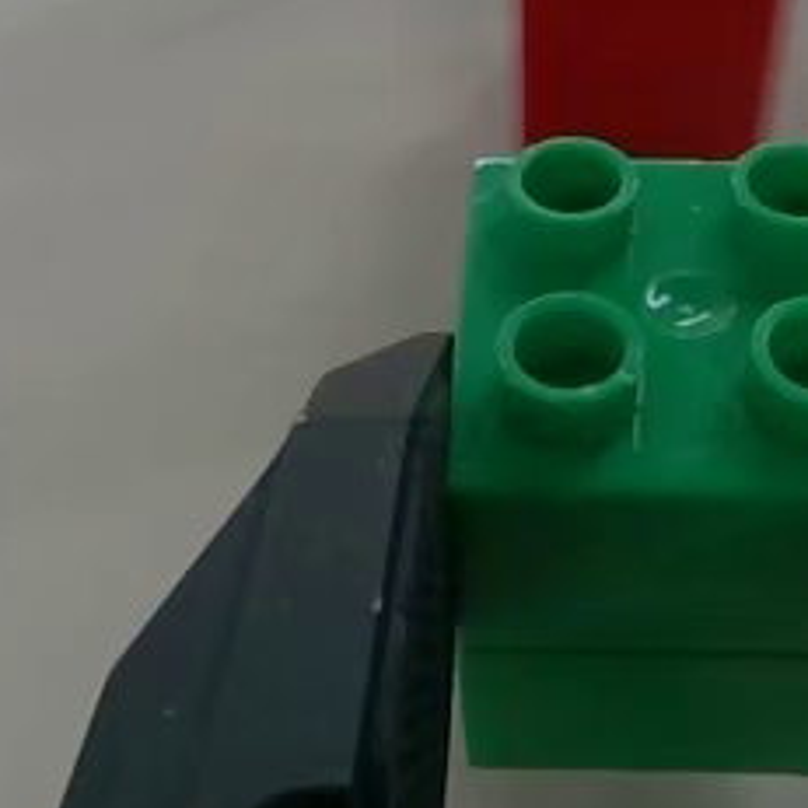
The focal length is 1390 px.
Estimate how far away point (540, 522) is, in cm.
8.6
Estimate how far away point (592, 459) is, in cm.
8.6
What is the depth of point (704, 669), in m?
0.097
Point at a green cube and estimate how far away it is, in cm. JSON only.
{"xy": [697, 463], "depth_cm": 8.5}
